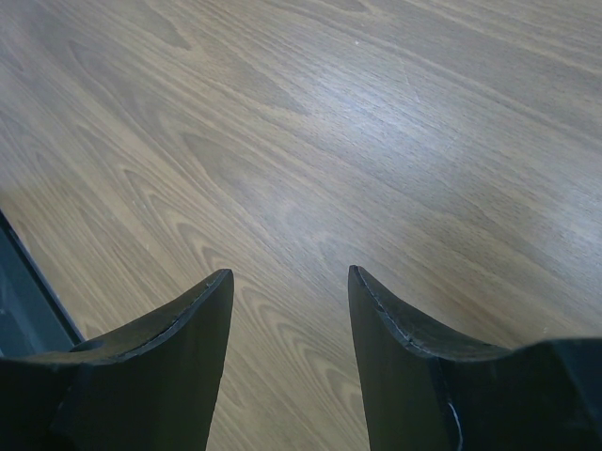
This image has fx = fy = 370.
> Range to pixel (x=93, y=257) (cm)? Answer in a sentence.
The distance between the lens and pixel (x=93, y=257) is 38.1 centimetres.
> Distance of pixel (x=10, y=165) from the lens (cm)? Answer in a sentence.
The estimated depth of pixel (x=10, y=165) from the camera is 47.4 centimetres.
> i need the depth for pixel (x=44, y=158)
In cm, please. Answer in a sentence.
The depth of pixel (x=44, y=158) is 43.0 centimetres.
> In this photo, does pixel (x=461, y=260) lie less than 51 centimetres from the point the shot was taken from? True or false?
true
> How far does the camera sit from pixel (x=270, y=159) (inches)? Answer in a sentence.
From the viewpoint of this photo, pixel (x=270, y=159) is 10.6 inches away.
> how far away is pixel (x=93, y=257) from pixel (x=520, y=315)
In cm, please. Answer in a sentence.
The 3D distance between pixel (x=520, y=315) and pixel (x=93, y=257) comes to 38.1 centimetres.
